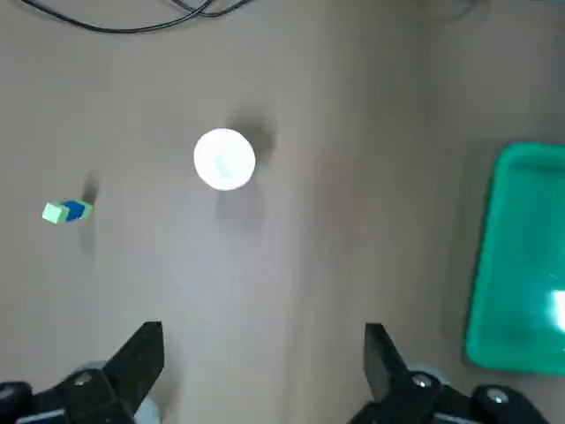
* **which farther the surface at (124, 257) vs the small yellow-green cup at (223, 160):** The surface at (124, 257).
* **farther from viewpoint the surface at (256, 267) vs the surface at (401, 378):** The surface at (256, 267).
* **nearer the camera, the surface at (73, 397) or the surface at (16, 248):** The surface at (73, 397).
* **Euclidean the small yellow-green cup at (223, 160)–the surface at (28, 104):** 33.0 cm.
